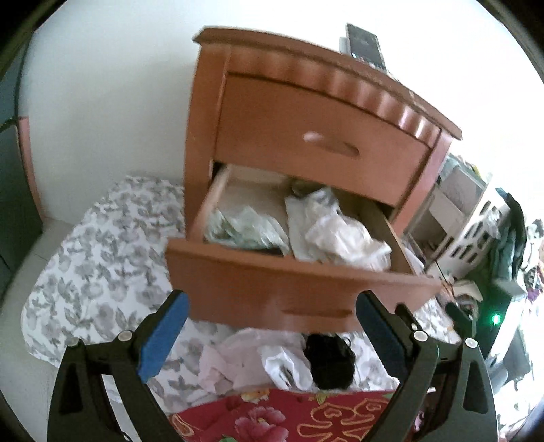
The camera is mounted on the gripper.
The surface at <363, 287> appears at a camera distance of 217 millimetres.
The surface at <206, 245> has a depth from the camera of 192 millimetres.
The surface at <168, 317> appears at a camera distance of 84 millimetres.
